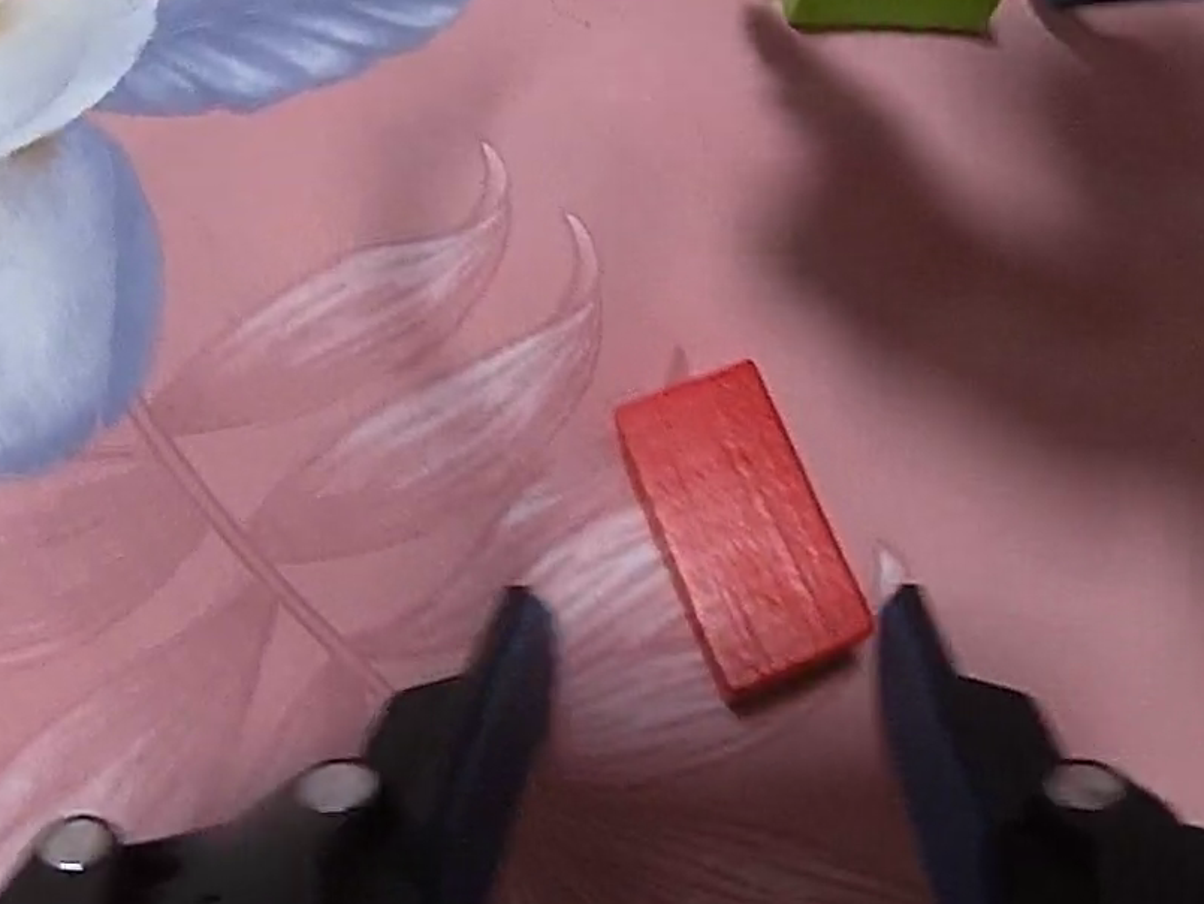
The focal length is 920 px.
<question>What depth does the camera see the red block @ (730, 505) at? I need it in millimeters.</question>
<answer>112 millimeters</answer>
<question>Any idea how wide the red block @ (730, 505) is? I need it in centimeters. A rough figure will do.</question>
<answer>2 centimeters</answer>
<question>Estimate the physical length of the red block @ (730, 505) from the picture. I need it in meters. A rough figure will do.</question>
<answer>0.04 meters</answer>
